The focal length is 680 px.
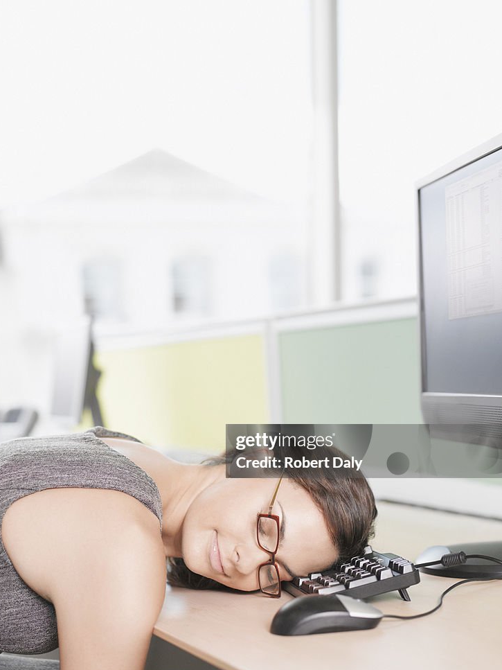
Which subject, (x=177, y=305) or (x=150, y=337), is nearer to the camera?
(x=150, y=337)

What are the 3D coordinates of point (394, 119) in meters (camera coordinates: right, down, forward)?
(0.52, -0.78, 2.47)

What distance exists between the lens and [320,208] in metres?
2.66

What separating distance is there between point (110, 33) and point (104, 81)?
174 mm

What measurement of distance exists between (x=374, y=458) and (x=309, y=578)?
0.57m

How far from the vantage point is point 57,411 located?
2493mm

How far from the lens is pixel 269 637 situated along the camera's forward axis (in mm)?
737

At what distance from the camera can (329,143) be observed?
2.62 m

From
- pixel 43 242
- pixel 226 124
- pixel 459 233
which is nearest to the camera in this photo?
pixel 459 233

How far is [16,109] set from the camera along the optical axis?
99.3 inches

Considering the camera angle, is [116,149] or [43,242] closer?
[116,149]

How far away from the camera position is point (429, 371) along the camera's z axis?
1.21 m

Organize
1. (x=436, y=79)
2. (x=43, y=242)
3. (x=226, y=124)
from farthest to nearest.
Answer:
1. (x=43, y=242)
2. (x=226, y=124)
3. (x=436, y=79)

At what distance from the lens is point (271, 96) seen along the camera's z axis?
2716 mm

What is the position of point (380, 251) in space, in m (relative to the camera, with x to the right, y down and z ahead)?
(2.52, -1.62, 13.23)

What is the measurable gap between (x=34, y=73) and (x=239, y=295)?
1088 centimetres

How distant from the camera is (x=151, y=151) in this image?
2690mm

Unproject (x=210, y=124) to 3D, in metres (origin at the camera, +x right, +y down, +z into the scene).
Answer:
(-0.16, -0.83, 2.67)

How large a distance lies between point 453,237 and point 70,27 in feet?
6.45

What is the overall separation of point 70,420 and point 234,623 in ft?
5.46

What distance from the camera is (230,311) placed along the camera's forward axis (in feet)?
43.0

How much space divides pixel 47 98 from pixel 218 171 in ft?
2.29

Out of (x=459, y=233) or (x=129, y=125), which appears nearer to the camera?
(x=459, y=233)
